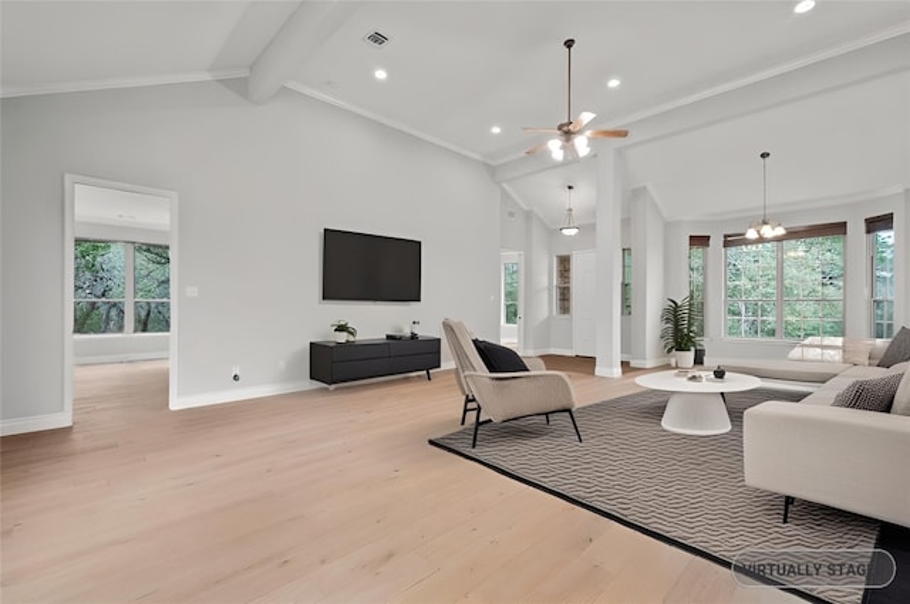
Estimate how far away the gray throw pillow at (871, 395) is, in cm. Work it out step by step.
Edge pixels: (832, 404), (903, 373)
True size ≈ 37.1 cm
Apparent size = √((903 - 832)² + (404 - 373)²) = 77 px
Focal length ≈ 430 px
Distance from the camera = focal length · true size / apparent size = 430 · 37.1 / 77 = 207.2 cm
